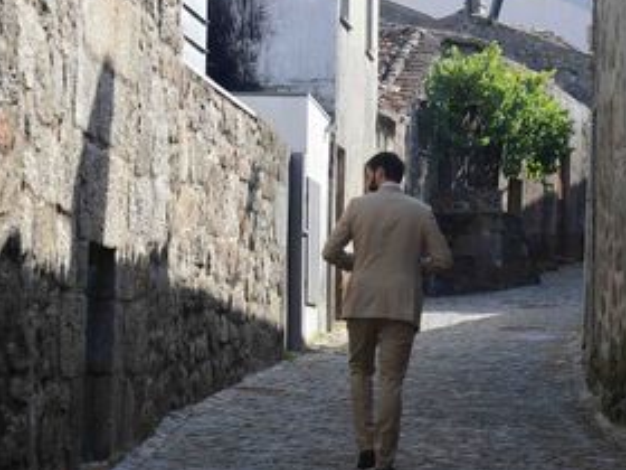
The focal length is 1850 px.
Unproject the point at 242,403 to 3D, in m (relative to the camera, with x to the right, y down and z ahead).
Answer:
(-0.44, 1.06, 11.67)

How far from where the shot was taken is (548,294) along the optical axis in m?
28.0

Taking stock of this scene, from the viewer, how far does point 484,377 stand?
14.0m

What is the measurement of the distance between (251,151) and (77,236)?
6050 mm

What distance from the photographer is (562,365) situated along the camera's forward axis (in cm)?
1540

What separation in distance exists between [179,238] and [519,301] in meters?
16.0

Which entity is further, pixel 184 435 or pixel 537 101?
pixel 537 101

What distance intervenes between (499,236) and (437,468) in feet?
68.4

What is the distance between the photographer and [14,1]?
6770 mm

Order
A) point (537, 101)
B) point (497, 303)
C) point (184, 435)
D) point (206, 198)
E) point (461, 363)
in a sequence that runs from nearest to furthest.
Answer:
point (184, 435) < point (206, 198) < point (461, 363) < point (497, 303) < point (537, 101)

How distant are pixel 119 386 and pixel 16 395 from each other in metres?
2.30

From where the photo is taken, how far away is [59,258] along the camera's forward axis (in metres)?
7.59

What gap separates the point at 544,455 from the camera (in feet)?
31.5

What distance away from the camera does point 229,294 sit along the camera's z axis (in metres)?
12.9

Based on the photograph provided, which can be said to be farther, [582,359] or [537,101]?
[537,101]

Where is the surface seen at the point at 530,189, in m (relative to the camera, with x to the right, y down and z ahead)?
(4.09, -0.86, 34.45)

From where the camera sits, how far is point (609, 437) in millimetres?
10544

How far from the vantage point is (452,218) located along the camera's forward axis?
29379mm

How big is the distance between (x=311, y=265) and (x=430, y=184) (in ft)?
45.2

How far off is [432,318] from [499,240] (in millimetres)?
7626

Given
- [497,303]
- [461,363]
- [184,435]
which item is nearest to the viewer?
[184,435]

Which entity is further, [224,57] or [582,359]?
[224,57]

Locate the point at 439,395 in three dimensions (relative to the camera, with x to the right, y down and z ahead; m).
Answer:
(0.85, 1.08, 12.47)
